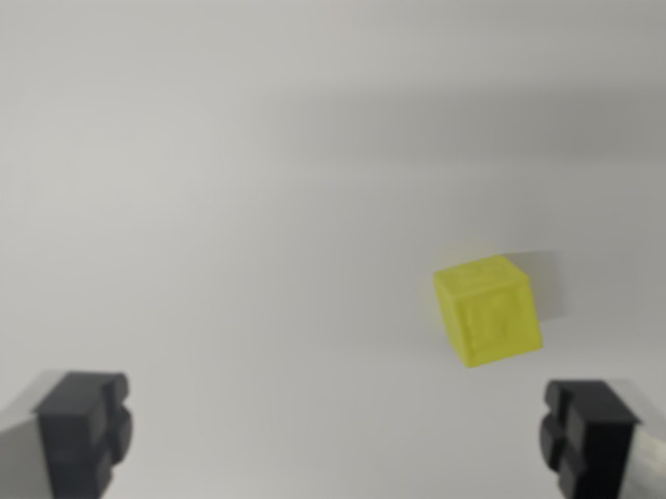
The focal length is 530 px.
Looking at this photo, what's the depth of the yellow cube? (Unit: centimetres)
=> The yellow cube lies at roughly 35.4 cm from the camera.
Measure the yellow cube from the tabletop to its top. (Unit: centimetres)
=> The yellow cube stands 5.1 cm high.
